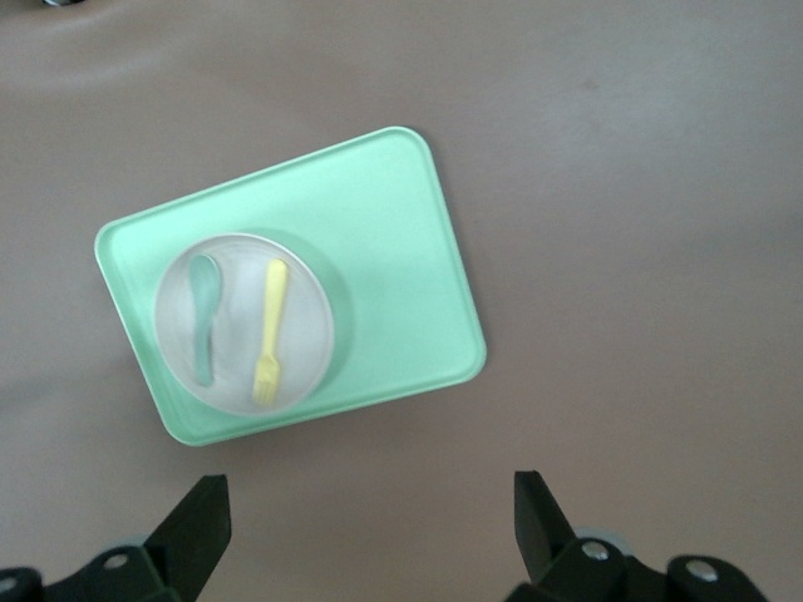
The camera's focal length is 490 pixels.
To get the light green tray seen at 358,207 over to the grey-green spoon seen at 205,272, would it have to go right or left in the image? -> left
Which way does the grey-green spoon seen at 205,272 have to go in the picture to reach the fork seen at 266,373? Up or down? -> down
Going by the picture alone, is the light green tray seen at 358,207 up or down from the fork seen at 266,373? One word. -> up
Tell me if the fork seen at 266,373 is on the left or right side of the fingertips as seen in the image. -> left
